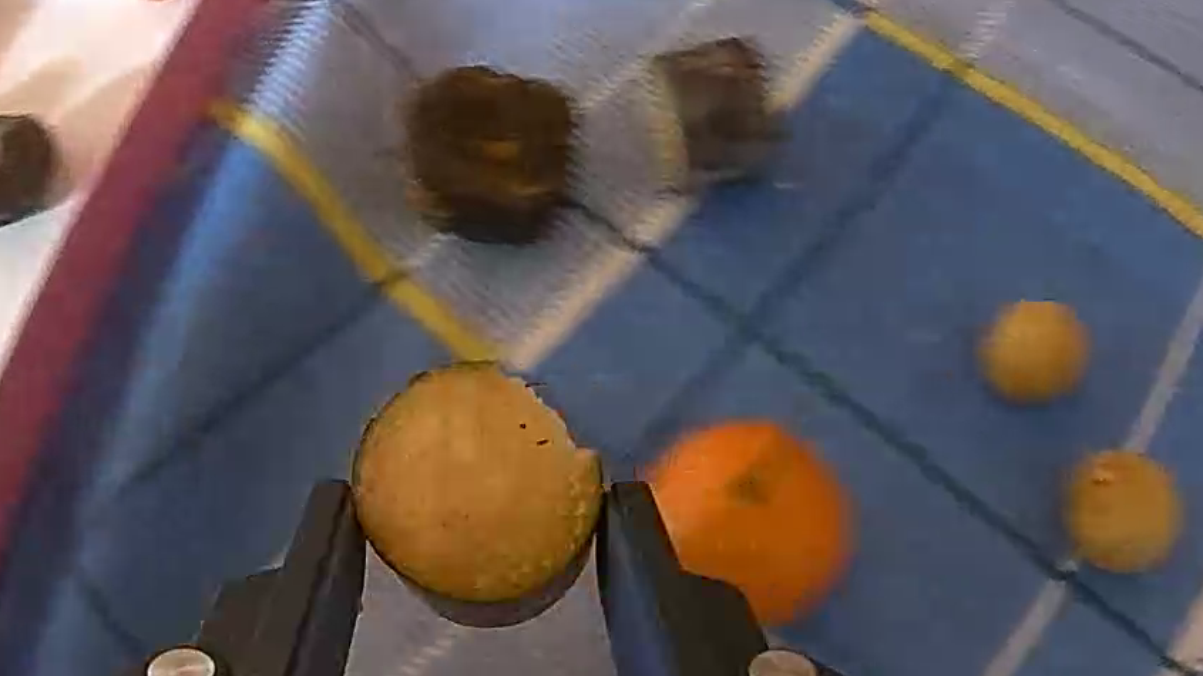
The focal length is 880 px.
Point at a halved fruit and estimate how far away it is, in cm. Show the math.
Pixel: (477, 495)
Endpoints: (385, 402), (570, 586)
Size in pixels = √((570 − 385)² + (586 − 402)²) = 261 px
True size ≈ 3.5 cm
Distance from the camera = focal length × true size ÷ size in pixels = 880 × 3.5 ÷ 261 = 11.8 cm
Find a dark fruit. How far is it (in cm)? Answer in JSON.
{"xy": [3, 168], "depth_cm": 25.8}
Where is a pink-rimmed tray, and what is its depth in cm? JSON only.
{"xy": [214, 19], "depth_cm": 27.5}
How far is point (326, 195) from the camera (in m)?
0.236
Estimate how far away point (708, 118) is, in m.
0.201
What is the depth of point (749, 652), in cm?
8.4
